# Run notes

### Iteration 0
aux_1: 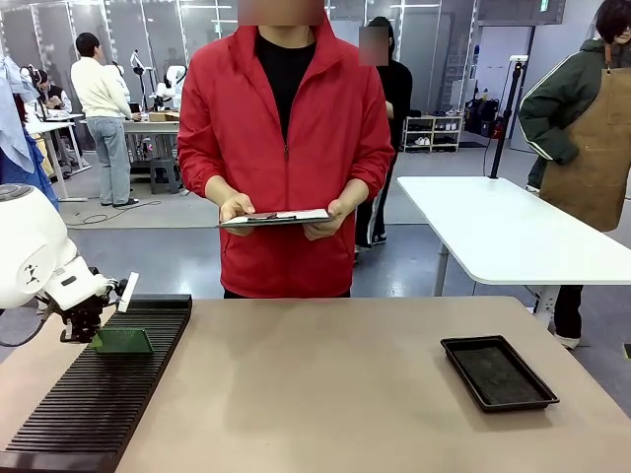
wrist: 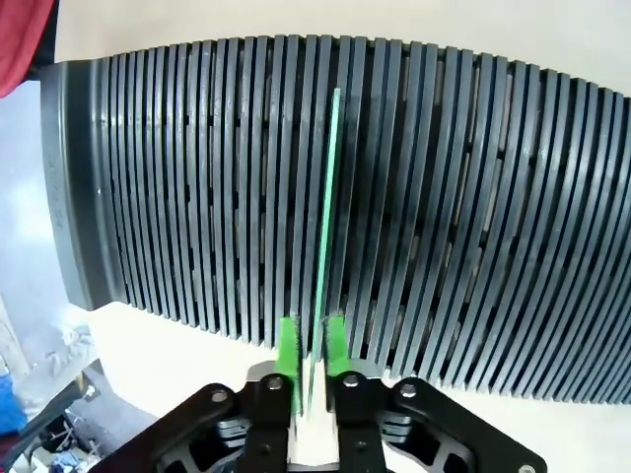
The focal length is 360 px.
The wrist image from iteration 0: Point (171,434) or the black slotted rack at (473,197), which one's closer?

Point (171,434).


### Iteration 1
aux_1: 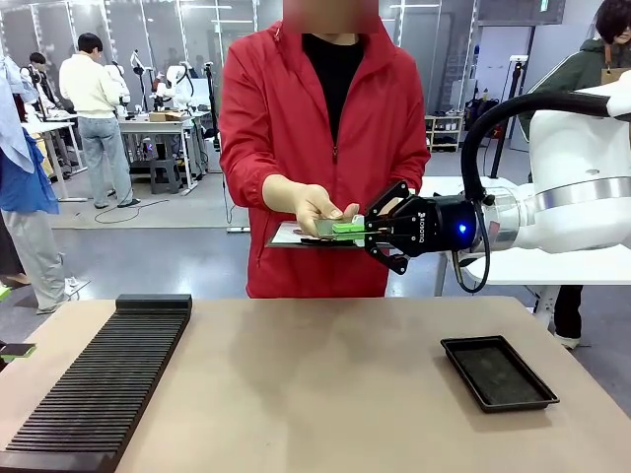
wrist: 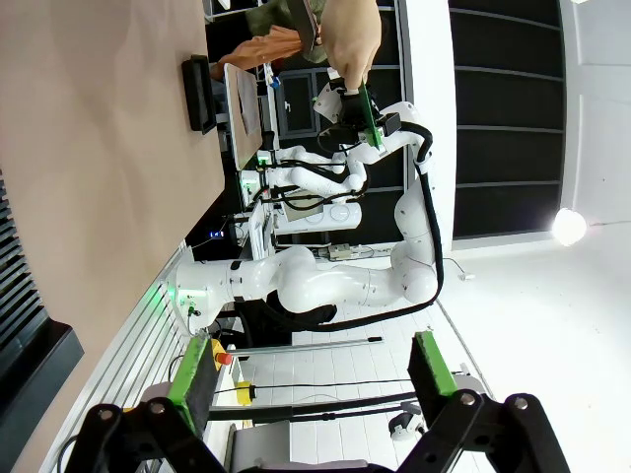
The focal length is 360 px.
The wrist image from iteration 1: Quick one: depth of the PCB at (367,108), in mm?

611 mm.

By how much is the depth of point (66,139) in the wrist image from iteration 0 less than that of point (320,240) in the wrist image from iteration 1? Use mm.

5230 mm.

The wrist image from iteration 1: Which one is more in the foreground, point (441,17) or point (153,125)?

Point (153,125).

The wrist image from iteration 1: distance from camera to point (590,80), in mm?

3642 mm.

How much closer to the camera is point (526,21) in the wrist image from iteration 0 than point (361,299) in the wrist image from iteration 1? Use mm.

820 mm.

